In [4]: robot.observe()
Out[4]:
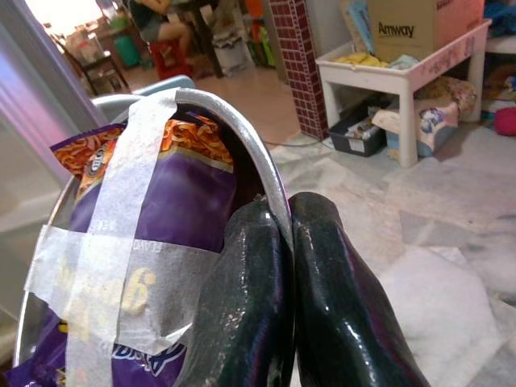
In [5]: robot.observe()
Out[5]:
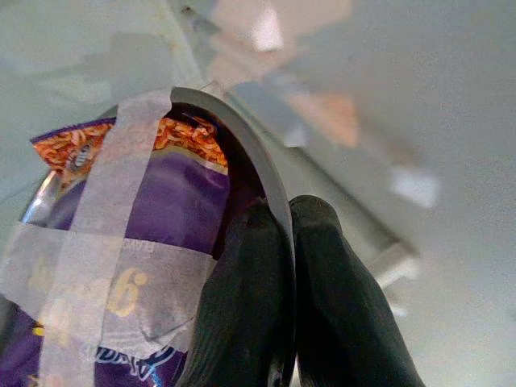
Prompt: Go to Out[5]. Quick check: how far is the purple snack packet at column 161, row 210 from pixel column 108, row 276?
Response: Around 2.6cm.

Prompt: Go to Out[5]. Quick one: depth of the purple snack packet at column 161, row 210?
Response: Around 10.5cm.

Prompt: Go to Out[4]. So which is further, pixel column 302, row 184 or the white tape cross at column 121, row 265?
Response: Pixel column 302, row 184.

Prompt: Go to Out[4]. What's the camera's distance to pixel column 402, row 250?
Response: Around 99.7cm.

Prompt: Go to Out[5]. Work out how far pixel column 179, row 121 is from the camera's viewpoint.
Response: Around 12.1cm.

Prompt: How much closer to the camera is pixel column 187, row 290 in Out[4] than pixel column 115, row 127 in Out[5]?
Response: 2.3cm.

